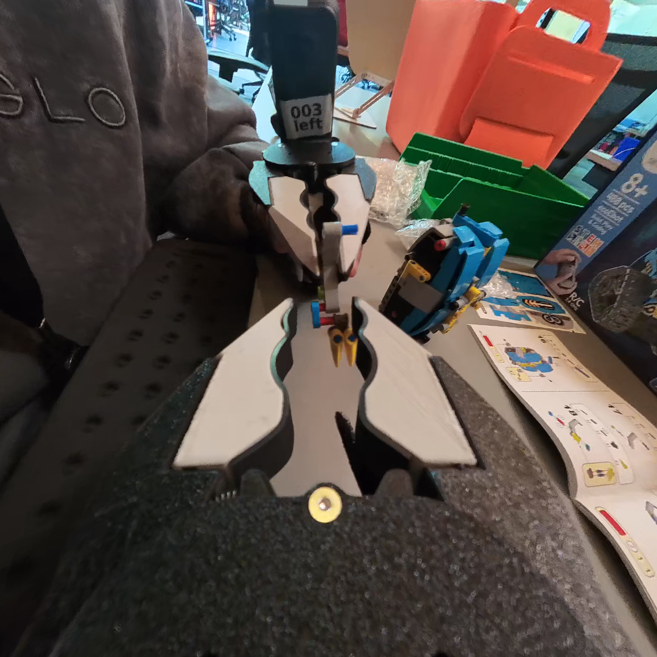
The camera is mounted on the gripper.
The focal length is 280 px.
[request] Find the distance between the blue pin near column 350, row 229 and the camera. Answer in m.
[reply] 0.130 m
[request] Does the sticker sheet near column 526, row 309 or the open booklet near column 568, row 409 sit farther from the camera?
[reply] the sticker sheet
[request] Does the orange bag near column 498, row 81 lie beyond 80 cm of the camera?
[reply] no
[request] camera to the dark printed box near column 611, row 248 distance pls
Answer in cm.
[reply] 36.4 cm
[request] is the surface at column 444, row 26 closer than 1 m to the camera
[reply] yes
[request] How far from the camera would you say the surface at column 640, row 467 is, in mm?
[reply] 233 mm
